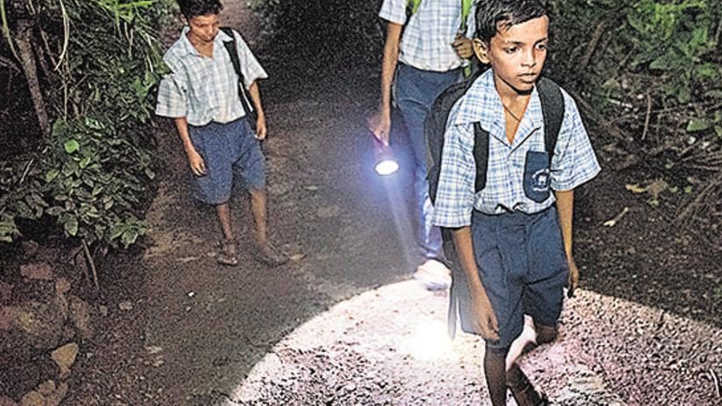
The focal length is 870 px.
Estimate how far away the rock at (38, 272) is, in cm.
383.8
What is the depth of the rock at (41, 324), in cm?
366.4
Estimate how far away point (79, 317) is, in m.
3.826
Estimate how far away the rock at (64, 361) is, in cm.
359.8
